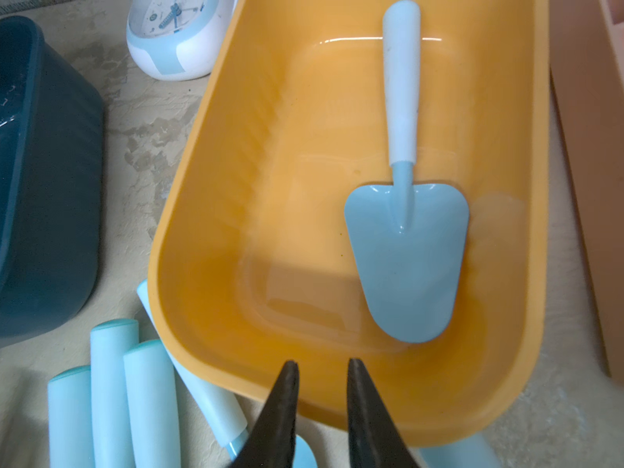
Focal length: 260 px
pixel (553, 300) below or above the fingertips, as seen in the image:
Above.
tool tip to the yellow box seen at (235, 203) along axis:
3.9 inches.
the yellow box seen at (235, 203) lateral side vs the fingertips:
Left.
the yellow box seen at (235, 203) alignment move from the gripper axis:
2.3 inches left, 1.0 inches up.
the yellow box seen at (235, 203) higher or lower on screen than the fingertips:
Higher.
